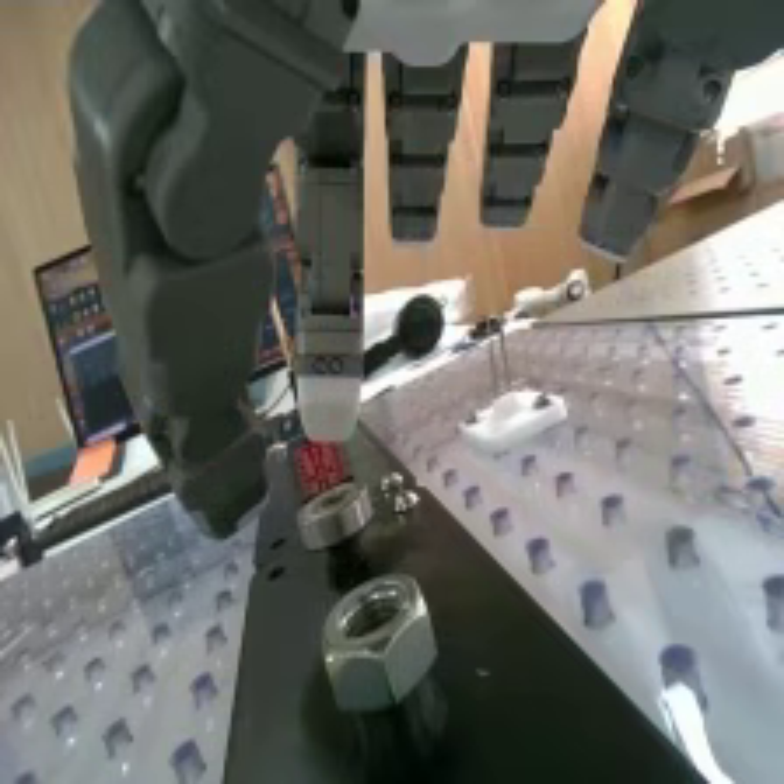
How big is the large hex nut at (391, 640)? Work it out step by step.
Actual size ≈ 1.8 cm
Endpoints: (327, 657), (432, 631)
Apparent size = √((432 − 327)² + (657 − 631)²) = 108 px
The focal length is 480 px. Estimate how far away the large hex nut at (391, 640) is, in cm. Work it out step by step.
Depth = focal length × actual size / apparent size = 480 × 1.8 / 108 = 8.0 cm
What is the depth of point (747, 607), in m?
0.090
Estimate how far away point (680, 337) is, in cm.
24.4
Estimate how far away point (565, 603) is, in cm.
11.0
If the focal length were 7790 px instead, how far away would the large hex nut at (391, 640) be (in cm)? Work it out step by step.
Depth = focal length × actual size / apparent size = 7790 × 1.8 / 108 = 129.8 cm
